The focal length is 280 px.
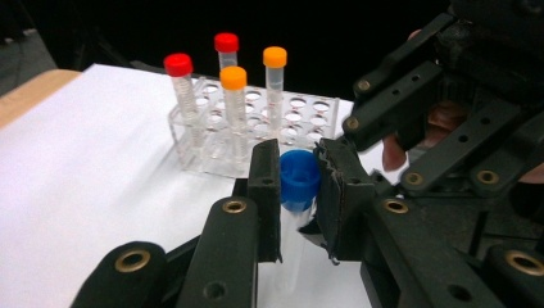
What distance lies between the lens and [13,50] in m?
1.810

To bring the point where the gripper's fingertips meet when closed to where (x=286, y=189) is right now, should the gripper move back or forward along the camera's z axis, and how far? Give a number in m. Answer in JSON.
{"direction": "back", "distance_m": 0.019}

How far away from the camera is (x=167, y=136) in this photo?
0.349 metres

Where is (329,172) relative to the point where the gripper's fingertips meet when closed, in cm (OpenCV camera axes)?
(0.8, -0.2, -2.6)

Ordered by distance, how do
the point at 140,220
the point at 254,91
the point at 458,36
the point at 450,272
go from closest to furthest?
1. the point at 450,272
2. the point at 458,36
3. the point at 140,220
4. the point at 254,91

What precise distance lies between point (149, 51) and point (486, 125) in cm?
129.2

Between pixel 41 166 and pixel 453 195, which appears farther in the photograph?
pixel 41 166

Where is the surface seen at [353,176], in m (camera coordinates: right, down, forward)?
(0.023, 0.006, 0.078)

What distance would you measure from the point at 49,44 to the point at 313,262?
4.746 ft

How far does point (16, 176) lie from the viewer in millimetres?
295

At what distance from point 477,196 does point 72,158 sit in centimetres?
37.2

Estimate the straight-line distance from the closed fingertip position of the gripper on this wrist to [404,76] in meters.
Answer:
0.072

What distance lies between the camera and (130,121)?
0.367m

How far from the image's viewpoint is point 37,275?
224 millimetres

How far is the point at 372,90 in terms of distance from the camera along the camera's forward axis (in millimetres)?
139

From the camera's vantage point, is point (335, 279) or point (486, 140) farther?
point (335, 279)

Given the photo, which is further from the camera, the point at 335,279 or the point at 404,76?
the point at 335,279

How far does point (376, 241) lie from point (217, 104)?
9.66 inches

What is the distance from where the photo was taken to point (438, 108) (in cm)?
14.4

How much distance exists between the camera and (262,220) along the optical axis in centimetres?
7.8

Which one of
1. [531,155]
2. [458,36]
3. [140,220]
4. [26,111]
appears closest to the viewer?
[531,155]

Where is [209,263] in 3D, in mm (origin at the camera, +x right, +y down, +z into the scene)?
(-12, 21, 54)

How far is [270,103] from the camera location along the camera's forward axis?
278mm

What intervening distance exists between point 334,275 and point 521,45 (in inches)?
7.66

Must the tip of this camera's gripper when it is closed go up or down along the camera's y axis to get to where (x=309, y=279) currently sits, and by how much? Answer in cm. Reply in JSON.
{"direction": "down", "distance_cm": 9.5}

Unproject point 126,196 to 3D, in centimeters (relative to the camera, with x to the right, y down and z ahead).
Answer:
(-14.8, 4.3, 28.2)

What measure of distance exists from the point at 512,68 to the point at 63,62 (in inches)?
61.22
